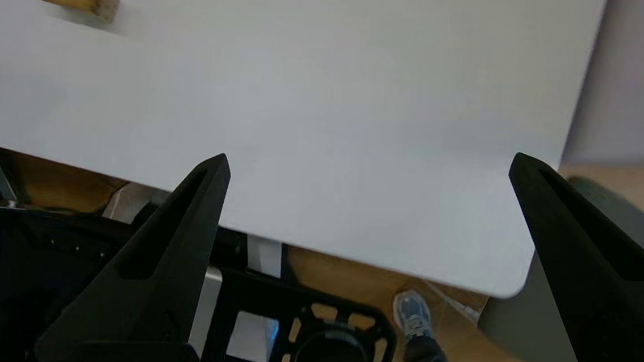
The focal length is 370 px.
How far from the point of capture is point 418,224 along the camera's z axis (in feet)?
1.544

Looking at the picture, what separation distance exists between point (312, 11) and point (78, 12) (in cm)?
28.6

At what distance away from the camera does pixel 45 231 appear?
428 mm

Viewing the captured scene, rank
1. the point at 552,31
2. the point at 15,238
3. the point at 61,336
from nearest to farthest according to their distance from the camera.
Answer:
the point at 61,336 → the point at 15,238 → the point at 552,31

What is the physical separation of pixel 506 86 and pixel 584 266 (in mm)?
462

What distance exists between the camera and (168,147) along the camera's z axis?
1.506 feet

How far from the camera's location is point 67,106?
455 millimetres

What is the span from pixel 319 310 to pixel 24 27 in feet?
1.654

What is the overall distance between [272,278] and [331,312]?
0.090 m

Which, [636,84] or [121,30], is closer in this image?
[636,84]

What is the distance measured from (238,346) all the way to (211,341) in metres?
0.034

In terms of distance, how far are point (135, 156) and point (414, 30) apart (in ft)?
1.272

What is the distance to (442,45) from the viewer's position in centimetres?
47.7

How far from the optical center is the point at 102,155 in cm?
45.5

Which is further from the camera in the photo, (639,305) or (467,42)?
(467,42)

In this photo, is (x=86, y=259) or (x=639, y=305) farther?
(x=86, y=259)

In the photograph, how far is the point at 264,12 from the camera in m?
0.468

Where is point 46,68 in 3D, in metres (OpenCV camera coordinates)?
(-0.335, -0.137, 0.456)

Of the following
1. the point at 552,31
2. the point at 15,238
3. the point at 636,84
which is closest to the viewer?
the point at 636,84

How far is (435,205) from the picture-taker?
0.472 m

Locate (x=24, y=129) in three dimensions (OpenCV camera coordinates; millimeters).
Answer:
(-358, -62, 452)

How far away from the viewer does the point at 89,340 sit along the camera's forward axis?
64 mm

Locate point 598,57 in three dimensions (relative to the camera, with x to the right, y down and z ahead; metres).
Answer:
(0.355, -0.159, 0.456)
